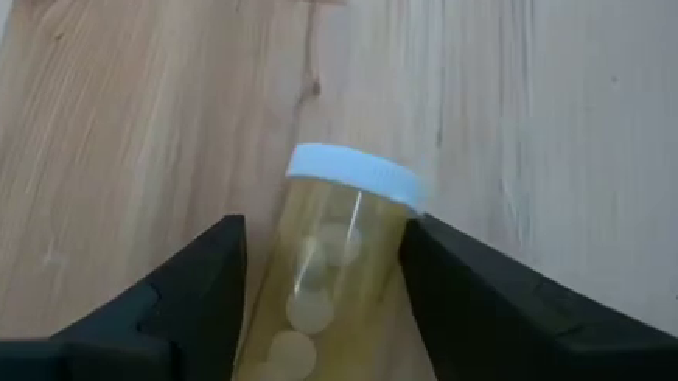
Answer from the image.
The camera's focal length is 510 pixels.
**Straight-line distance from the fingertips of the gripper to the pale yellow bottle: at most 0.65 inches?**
No.

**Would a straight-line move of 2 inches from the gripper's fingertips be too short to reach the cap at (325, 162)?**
No.

